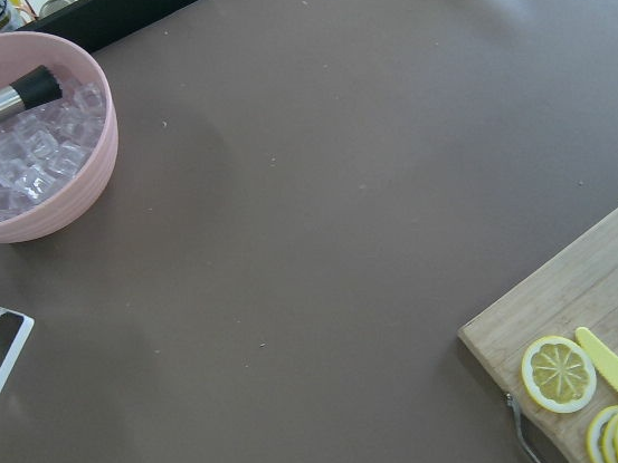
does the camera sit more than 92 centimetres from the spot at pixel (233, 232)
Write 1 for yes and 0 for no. 0
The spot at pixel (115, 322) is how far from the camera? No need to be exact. Around 46 centimetres
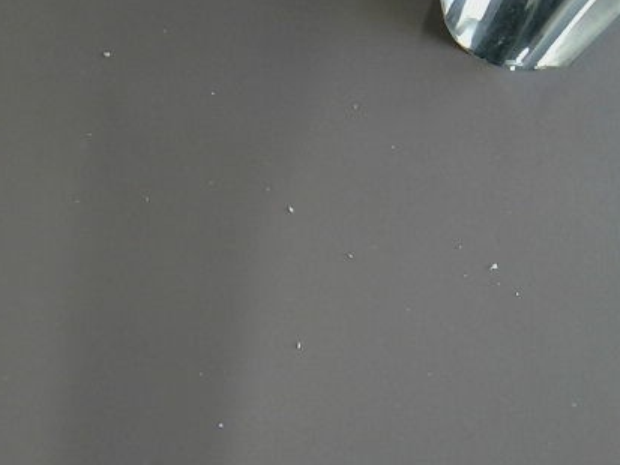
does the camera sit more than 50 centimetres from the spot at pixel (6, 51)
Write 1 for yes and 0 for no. 0
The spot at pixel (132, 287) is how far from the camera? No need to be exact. Around 35 centimetres
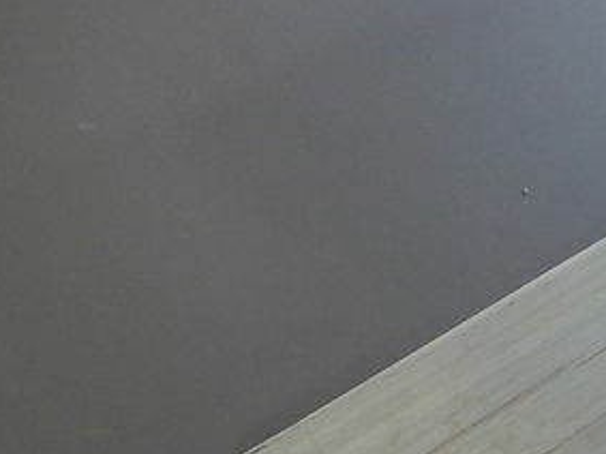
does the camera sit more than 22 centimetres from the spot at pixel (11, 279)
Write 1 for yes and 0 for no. 1
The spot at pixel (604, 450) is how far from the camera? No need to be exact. Around 43 centimetres
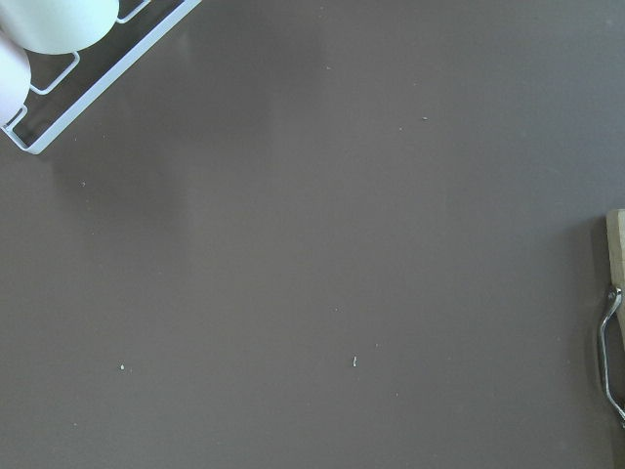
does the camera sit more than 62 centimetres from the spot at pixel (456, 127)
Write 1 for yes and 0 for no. 0
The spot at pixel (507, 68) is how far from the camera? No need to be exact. Around 38 centimetres
